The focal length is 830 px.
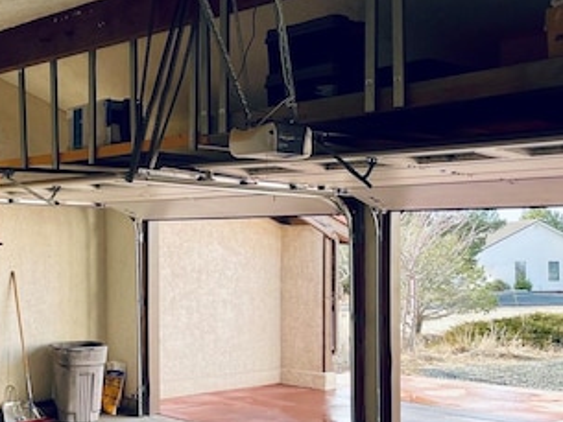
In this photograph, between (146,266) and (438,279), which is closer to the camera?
(146,266)

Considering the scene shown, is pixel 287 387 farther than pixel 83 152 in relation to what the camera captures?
Yes

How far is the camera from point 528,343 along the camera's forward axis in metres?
14.1

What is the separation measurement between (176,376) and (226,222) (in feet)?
6.61

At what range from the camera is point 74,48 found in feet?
18.9

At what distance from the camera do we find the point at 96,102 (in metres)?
5.58

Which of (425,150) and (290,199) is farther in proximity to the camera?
(290,199)

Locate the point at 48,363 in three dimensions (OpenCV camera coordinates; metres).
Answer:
(-2.36, 1.56, 8.24)

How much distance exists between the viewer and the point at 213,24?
3.65 m

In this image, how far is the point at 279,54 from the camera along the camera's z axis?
13.9 ft

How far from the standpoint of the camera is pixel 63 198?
25.3 feet

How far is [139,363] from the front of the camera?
27.5 ft

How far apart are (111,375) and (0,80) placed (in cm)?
319

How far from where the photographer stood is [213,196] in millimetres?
7510

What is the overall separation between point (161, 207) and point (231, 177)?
99.4 inches

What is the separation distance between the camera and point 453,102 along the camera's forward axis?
341 centimetres

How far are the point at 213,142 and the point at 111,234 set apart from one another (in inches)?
184

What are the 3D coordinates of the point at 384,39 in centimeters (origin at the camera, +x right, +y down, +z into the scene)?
(59, -99, 489)

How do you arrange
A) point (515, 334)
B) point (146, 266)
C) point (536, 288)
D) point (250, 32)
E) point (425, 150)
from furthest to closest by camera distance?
point (536, 288)
point (515, 334)
point (146, 266)
point (250, 32)
point (425, 150)

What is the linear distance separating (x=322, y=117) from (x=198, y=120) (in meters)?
0.91

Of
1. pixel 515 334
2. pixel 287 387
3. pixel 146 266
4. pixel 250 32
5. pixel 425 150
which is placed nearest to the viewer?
pixel 425 150

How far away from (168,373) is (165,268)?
48.2 inches

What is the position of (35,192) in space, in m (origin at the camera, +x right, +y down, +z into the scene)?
(-2.20, -0.16, 7.25)
